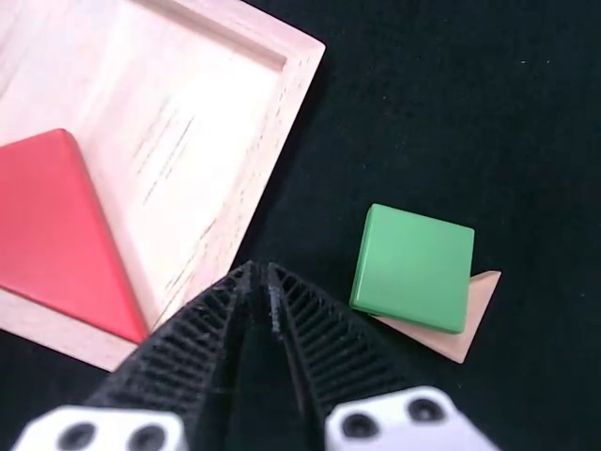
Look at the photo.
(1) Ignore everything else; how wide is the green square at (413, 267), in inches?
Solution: 1.4
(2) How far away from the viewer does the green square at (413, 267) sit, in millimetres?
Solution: 135
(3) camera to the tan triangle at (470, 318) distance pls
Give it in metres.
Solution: 0.143
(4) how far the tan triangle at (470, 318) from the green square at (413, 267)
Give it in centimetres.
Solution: 2.9
